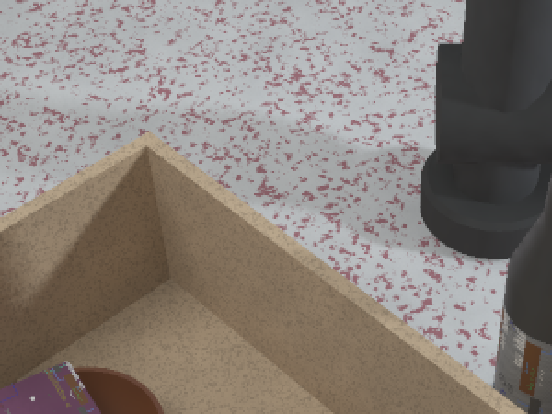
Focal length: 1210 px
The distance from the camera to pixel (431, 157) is eighty-four centimetres.
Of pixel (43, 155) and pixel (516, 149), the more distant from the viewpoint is pixel (43, 155).
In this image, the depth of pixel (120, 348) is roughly seventy-seven centimetres.
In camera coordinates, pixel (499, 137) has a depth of seventy-five centimetres.
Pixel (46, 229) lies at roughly seventy-one centimetres from the camera.
